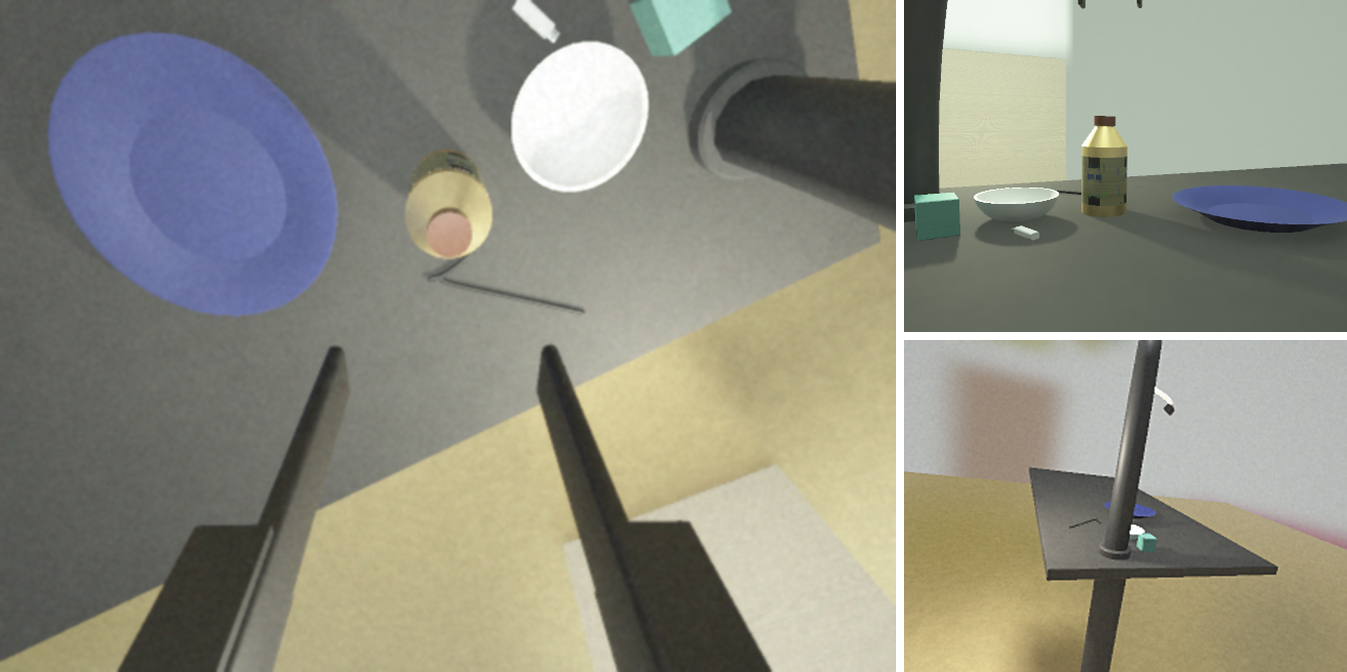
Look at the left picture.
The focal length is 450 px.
| gripper lateral delta to the plate @ [193, 174] (millimeters; positive means right) | -217 |
| nearer jaws the cube vs the bottle | bottle |
| fingertip-to-plug lateral offset (millimeters; use signs: + is right) | 71 |
| pre-approach TCP alignment for the bowl @ [580, 117] (millimeters; use signs: + is right and down) | (115, -63) |
| Aim at the plug image vertical direction | up |
| Up/down (gripper camera) from the gripper axis to the plate @ [193, 174] | up |
